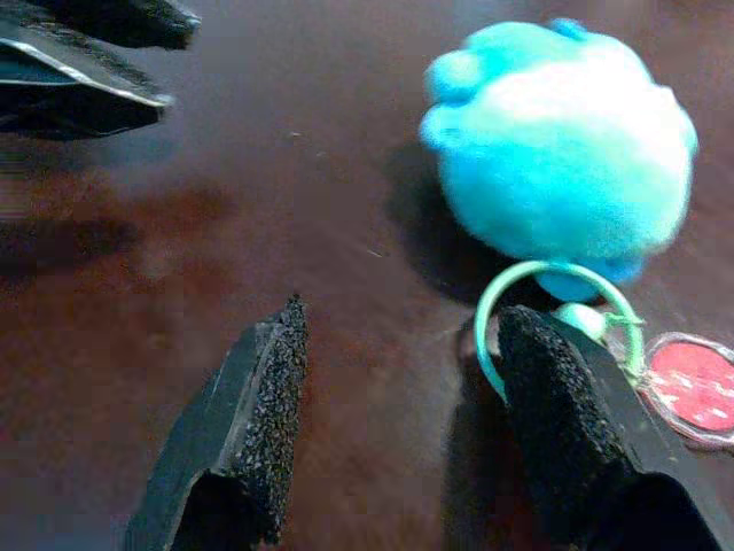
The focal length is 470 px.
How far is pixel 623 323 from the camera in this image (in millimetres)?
120

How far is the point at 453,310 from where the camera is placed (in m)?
0.129

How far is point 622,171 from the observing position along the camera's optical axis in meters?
0.111

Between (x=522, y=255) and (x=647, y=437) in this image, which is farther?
(x=522, y=255)

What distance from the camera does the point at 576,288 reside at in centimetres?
12.2

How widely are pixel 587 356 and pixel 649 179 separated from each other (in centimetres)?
5.7

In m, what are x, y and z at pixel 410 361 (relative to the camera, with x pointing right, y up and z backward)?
(0.011, -0.023, -0.120)

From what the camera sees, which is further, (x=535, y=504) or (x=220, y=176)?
(x=220, y=176)

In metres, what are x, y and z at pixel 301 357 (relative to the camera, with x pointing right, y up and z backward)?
(-0.013, -0.018, -0.096)

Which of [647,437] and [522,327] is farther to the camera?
[522,327]

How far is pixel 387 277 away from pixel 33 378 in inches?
3.70

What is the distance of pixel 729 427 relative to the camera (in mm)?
110

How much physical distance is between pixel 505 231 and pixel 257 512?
0.090 meters

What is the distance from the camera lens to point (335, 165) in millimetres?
163

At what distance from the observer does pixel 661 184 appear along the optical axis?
0.112m

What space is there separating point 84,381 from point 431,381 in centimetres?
8.6

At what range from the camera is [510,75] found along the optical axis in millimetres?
124
